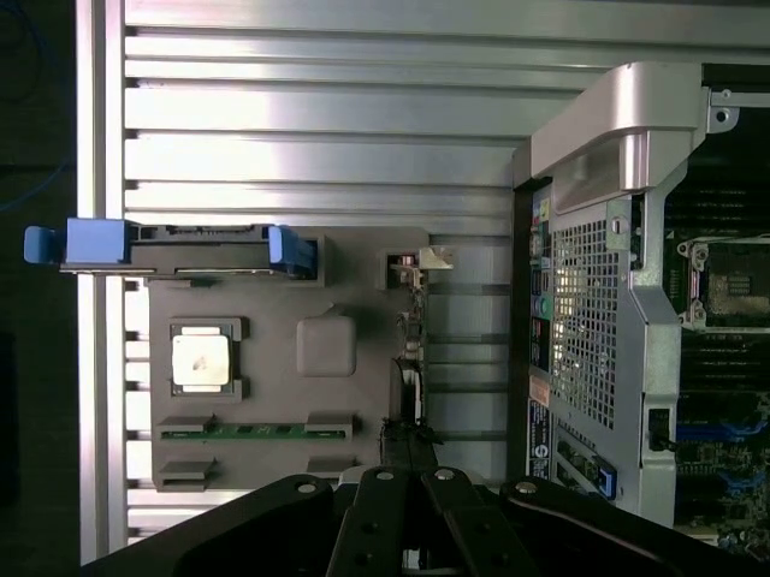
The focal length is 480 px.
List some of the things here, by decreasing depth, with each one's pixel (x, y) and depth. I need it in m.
1. metal bracket: [696, 253]; 0.363 m
2. green RAM stick: [296, 430]; 0.358 m
3. CPU processor: [203, 351]; 0.355 m
4. silver computer case: [599, 176]; 0.257 m
5. metal bracket: [619, 230]; 0.229 m
6. metal bracket: [721, 118]; 0.216 m

